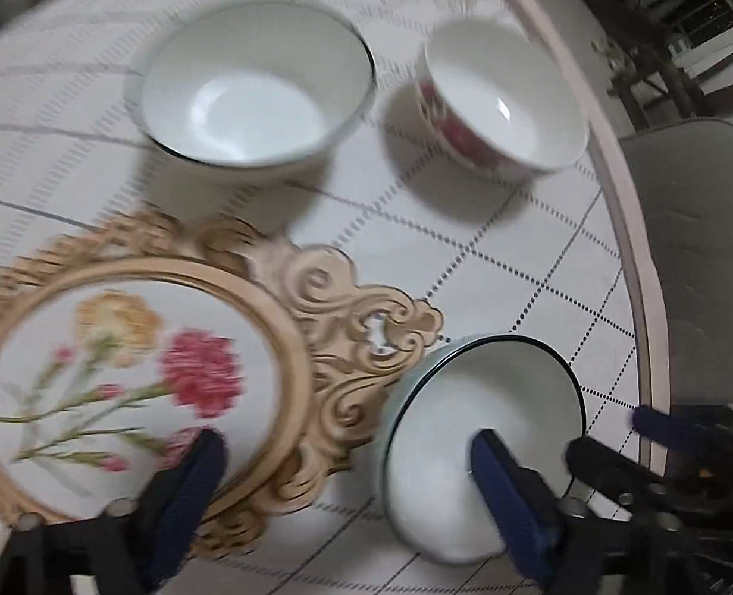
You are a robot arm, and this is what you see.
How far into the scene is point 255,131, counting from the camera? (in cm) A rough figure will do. about 18 cm
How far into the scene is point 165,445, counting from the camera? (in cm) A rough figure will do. about 16 cm
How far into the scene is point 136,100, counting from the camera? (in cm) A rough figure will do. about 17 cm
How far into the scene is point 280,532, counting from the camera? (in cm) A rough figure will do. about 17 cm
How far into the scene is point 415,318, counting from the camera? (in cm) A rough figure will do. about 20 cm
